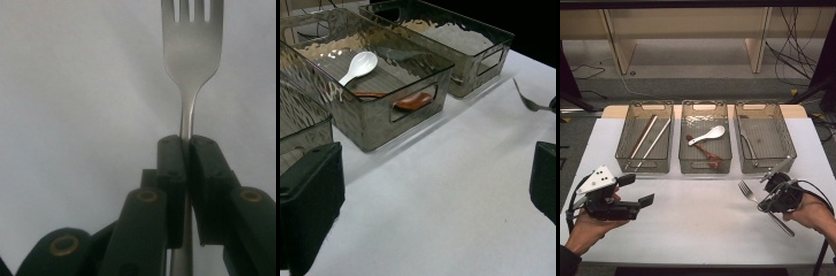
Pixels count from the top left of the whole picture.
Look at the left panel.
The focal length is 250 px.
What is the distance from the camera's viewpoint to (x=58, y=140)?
16.3 centimetres

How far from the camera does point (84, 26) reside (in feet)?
0.541

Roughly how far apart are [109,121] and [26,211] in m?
0.078

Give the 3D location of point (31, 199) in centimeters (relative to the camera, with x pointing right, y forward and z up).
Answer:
(-6.6, 16.4, -3.9)

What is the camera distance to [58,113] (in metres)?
0.164

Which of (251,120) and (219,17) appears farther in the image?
(251,120)

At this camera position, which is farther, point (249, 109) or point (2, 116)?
point (2, 116)

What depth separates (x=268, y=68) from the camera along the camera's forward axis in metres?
0.140

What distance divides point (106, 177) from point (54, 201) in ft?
0.120

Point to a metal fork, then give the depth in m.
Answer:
(192,54), 0.085 m

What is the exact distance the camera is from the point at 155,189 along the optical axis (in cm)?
7.0

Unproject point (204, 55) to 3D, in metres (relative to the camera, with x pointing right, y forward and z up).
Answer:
(0.023, 0.084, 0.028)

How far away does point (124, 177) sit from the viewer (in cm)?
15.3

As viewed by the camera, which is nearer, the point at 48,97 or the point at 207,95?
the point at 207,95

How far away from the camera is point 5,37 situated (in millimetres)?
175

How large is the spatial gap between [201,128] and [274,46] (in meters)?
0.065

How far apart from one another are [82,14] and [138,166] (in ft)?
0.343

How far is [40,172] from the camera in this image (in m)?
0.164
